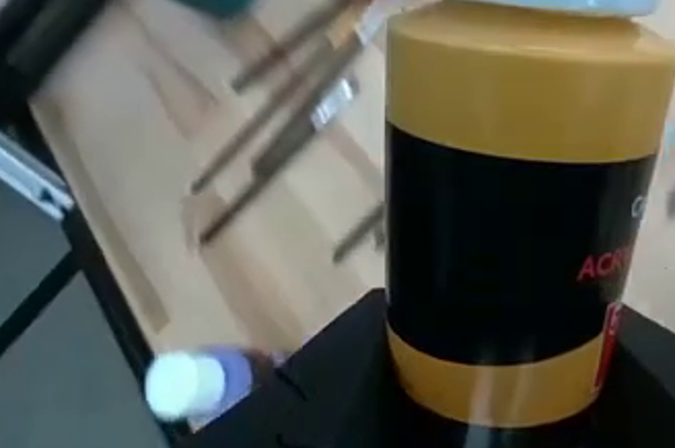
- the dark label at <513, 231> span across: 0.028 m
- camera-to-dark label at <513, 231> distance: 0.071 m
